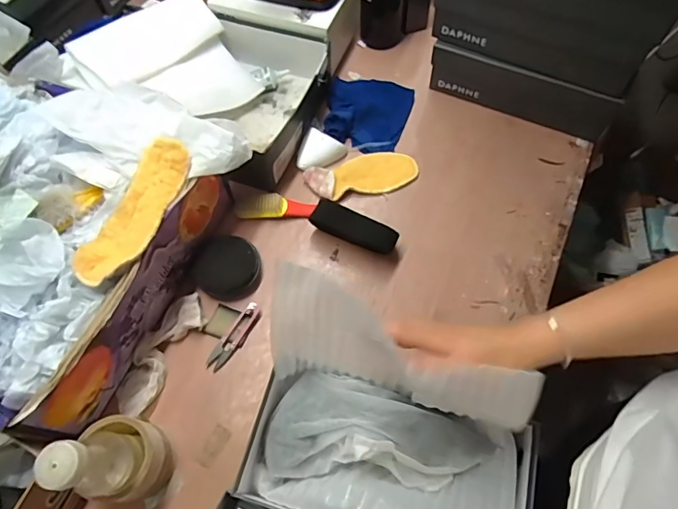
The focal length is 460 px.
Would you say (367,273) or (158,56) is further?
(158,56)

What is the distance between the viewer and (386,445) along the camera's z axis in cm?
48.6

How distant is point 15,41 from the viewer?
795mm

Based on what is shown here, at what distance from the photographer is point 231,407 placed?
59.7 cm

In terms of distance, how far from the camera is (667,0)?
554mm

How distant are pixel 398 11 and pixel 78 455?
33.23 inches

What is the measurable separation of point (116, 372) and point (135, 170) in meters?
0.263

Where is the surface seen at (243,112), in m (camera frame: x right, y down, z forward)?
(-0.167, -0.249, 0.811)

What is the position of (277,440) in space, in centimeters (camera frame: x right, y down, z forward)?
(-6.8, 20.3, 50.5)

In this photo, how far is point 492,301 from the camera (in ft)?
2.121

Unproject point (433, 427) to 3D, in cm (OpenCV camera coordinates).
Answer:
(10.1, 18.6, 49.8)

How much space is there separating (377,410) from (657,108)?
0.962 meters

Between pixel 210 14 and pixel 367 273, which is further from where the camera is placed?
pixel 210 14

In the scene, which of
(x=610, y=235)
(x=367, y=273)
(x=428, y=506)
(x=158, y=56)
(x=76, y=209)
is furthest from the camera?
(x=610, y=235)

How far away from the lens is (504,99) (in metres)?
0.776

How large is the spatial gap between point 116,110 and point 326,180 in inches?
12.07

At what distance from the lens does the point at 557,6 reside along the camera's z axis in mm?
604

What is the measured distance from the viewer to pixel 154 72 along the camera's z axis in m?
0.767

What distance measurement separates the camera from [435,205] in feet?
2.375

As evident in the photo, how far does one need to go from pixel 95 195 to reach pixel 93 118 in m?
0.097

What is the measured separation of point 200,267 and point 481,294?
396 mm

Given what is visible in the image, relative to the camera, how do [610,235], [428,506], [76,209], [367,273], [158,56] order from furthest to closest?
[610,235], [158,56], [367,273], [76,209], [428,506]

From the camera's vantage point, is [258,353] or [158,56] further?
[158,56]
